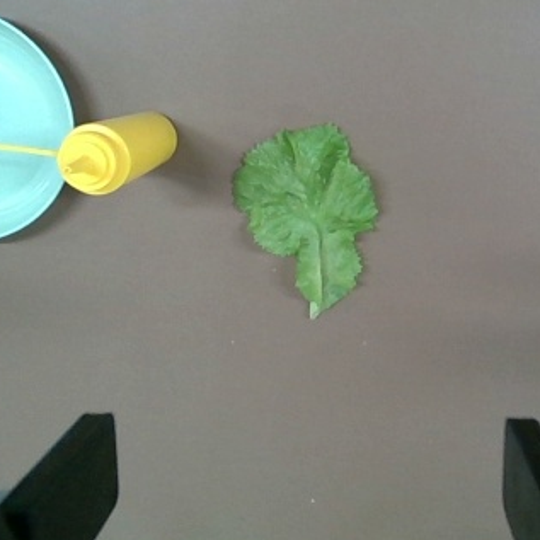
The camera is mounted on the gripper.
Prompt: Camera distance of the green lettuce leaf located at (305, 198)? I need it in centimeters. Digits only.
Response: 57.3

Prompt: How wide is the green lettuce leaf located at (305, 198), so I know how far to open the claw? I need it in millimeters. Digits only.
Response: 111

